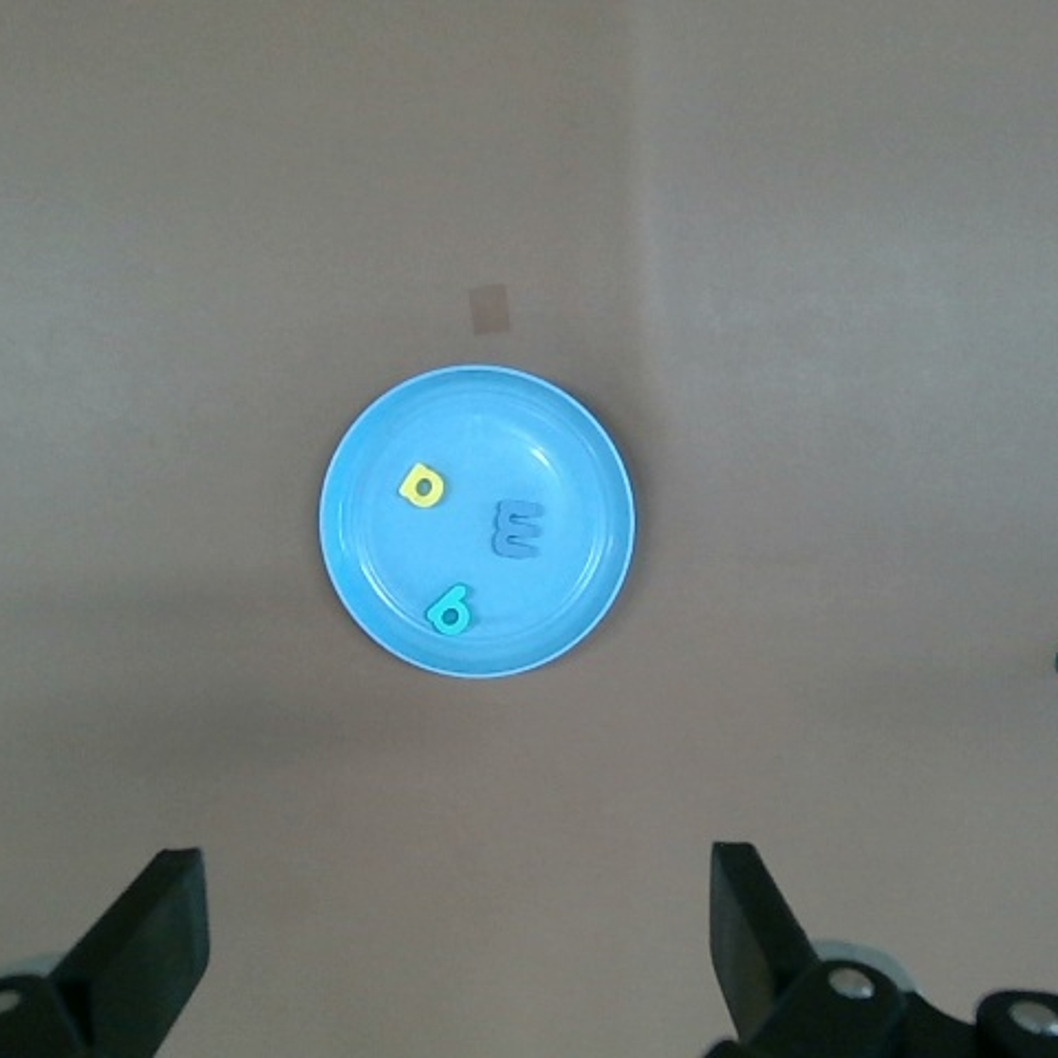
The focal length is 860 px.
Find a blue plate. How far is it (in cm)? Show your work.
Position in the image: (477, 519)
Endpoints: (320, 522), (633, 522)
Size in the image = 633 - 320 = 313 px
Actual size ≈ 19.8 cm
Distance = focal length * actual size / size in the image = 860 * 19.8 / 313 = 54.4 cm
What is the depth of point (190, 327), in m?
0.546
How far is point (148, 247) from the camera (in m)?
0.540
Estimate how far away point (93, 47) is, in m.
0.526
